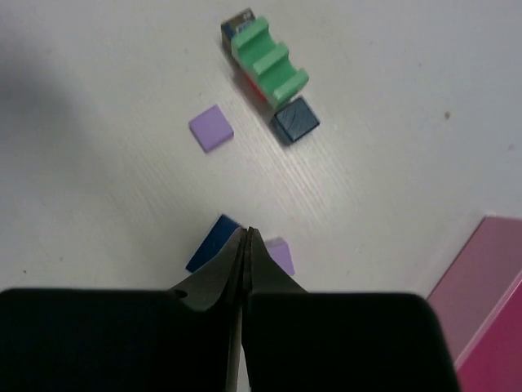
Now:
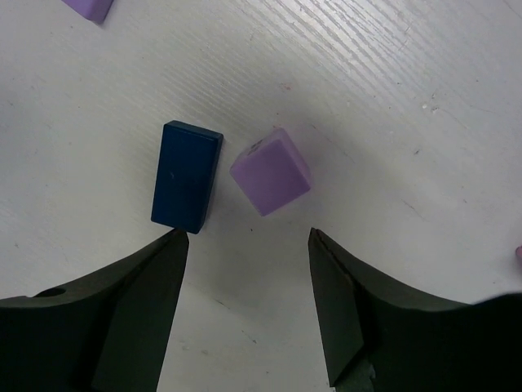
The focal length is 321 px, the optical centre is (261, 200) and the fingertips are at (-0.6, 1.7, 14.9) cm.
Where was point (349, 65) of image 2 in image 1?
[323, 223]
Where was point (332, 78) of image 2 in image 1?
[314, 225]
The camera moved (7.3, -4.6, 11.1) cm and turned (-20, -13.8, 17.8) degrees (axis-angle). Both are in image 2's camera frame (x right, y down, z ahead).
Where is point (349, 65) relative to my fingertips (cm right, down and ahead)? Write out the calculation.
In image 1: (323, 223)
Lens distortion: small
With the camera's turn undone = (323, 223) rotated by (20, 13.8, -17.8) degrees = (400, 70)
Shift in x = 400 - 349 = 51 px
Pixels from centre = 400 - 261 = 139 px
Depth = (focal length · move right - pixels from centre · move ahead) / shift = (321 · 7.3 - 139 · 11.1) / 51 = (2343.3 - 1542.9) / 51 = 800.4 / 51 = 15.7 cm
Right of the camera = (x - centre x) · depth / focal length = (349 - 261) · 15.7 / 321 = 4.3 cm
Down from the camera = (y - centre y) · depth / focal length = (65 - 200) · 15.7 / 321 = -6.6 cm
From the fingertips = (right, down, depth) - fingertips = (4.3, -6.6, 15.7) - (-0.6, 1.7, 14.9) = (4.9, -8.3, 0.8) cm
Would the fingertips close on that exact spot? no
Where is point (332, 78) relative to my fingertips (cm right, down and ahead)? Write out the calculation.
In image 1: (314, 225)
Lens distortion: small
With the camera's turn undone = (314, 225) rotated by (20, 13.8, -17.8) degrees = (390, 76)
Shift in x = 390 - 332 = 58 px
Pixels from centre = 390 - 261 = 129 px
Depth = (focal length · move right - pixels from centre · move ahead) / shift = (321 · 7.3 - 129 · 11.1) / 58 = (2343.3 - 1431.9) / 58 = 911.4 / 58 = 15.7 cm
Right of the camera = (x - centre x) · depth / focal length = (332 - 261) · 15.7 / 321 = 3.5 cm
Down from the camera = (y - centre y) · depth / focal length = (78 - 200) · 15.7 / 321 = -6.0 cm
From the fingertips = (right, down, depth) - fingertips = (3.5, -6.0, 15.7) - (-0.6, 1.7, 14.9) = (4.1, -7.7, 0.8) cm
Would the fingertips close on that exact spot? no
